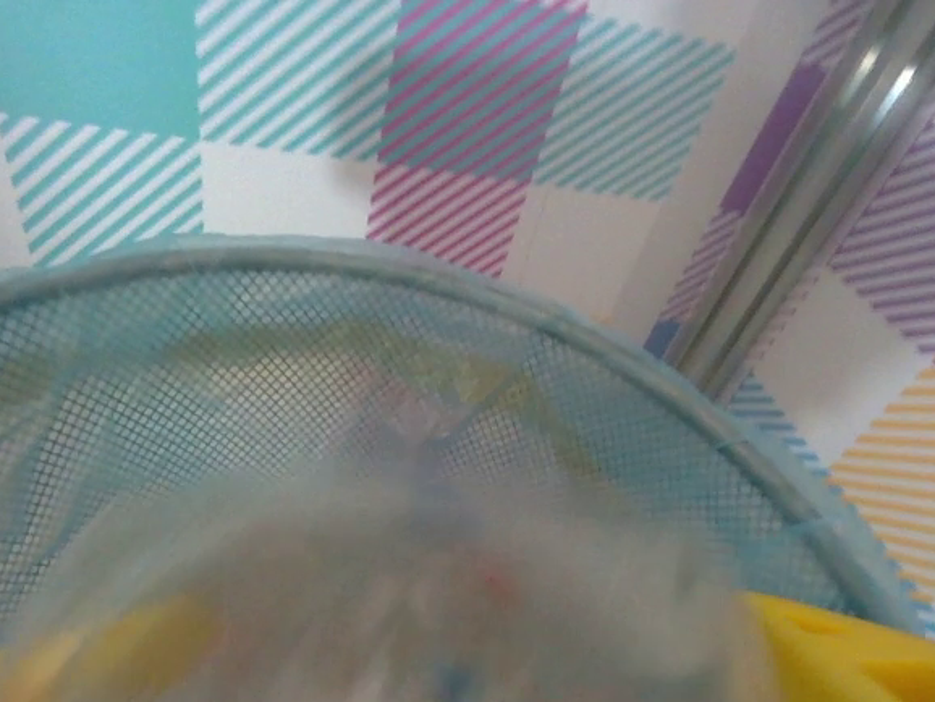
So is the bin at 427,308 left of the fingers, or right of them?
Answer: left
If the gripper were to line up with the metal corner post at 832,178, would it shift left or right?
Answer: right
After going 3 in forward, am I still short of the bin at 427,308?
Answer: yes
If I want the jaws centered on the metal corner post at 832,178 vertically in the wrist view, how far up or down do I go?
Answer: up: 0.9 in
How far to go forward till I'm level with the metal corner post at 832,178?
Answer: about 12.1 in
